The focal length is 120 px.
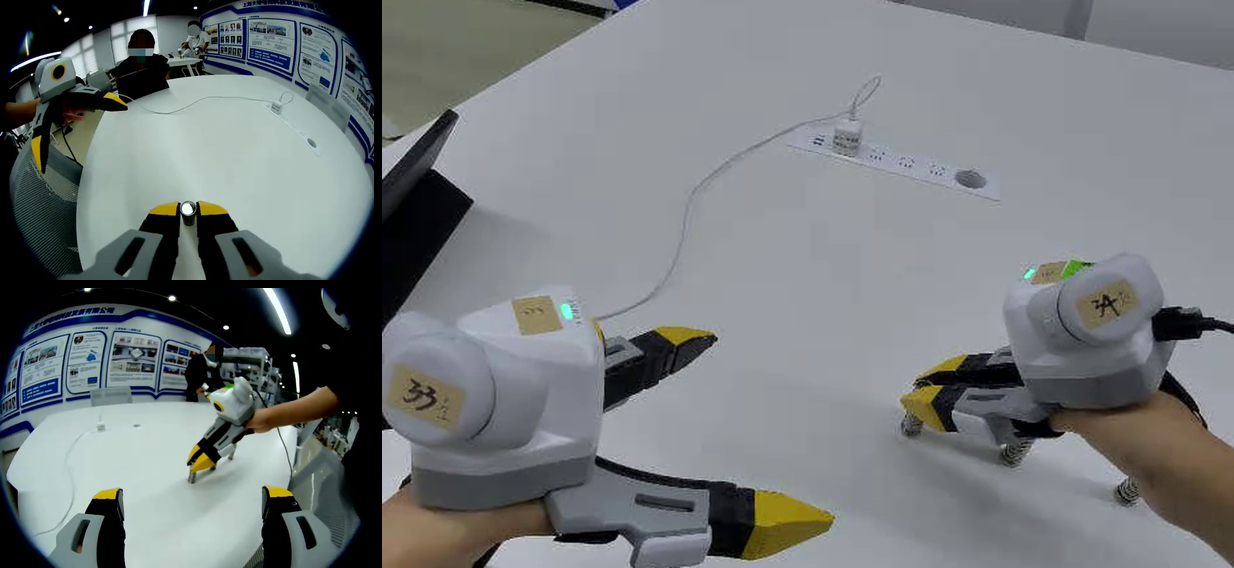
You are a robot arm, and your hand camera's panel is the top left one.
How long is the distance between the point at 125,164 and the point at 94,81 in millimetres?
2510

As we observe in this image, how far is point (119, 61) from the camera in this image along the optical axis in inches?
109.90

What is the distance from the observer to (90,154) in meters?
0.233

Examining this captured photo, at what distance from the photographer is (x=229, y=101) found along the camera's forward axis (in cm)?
39.0

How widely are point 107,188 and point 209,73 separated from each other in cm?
455.2

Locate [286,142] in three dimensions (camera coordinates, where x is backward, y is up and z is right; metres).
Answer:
(-0.235, 0.004, 0.242)

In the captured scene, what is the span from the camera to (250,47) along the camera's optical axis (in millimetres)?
1729

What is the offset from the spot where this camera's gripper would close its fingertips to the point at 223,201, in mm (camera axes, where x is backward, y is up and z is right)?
(-33, -20, 46)

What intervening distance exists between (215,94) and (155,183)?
15.42 inches

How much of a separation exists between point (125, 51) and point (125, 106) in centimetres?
453.2

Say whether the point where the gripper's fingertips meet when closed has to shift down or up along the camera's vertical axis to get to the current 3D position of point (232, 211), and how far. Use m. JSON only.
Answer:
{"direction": "down", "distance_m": 0.032}

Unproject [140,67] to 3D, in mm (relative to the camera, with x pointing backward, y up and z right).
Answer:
(-603, 467, -297)

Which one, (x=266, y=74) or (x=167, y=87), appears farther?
(x=266, y=74)

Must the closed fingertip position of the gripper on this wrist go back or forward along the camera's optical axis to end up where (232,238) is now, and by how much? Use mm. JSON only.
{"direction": "back", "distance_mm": 77}

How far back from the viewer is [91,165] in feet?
0.683

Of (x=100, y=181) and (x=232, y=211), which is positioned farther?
(x=100, y=181)

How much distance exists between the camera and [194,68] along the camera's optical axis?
2029 mm

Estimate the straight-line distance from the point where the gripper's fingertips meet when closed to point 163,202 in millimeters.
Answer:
58

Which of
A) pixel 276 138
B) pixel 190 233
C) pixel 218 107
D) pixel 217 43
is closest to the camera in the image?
pixel 190 233

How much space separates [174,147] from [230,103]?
0.832 ft

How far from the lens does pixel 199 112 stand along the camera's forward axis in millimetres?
334

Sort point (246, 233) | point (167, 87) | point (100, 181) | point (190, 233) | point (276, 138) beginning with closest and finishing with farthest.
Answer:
point (246, 233), point (190, 233), point (100, 181), point (276, 138), point (167, 87)

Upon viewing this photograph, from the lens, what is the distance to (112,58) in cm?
279.4

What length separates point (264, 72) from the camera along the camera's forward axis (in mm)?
1761

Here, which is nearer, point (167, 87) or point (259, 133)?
point (259, 133)

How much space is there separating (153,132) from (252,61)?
2758mm

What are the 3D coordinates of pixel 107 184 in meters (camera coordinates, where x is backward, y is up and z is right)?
(-0.178, -0.073, -0.147)
